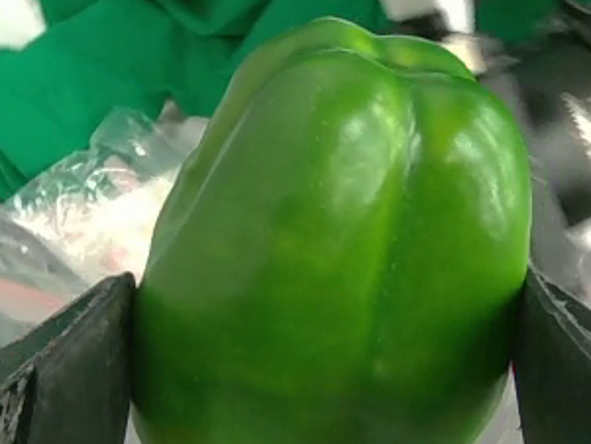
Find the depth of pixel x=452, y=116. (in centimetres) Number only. 12.9
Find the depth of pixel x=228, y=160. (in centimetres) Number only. 13.3
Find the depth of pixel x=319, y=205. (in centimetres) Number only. 12.4
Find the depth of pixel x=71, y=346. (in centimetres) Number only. 11.0
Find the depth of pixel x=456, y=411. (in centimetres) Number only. 14.3
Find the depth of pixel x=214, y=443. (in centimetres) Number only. 14.2
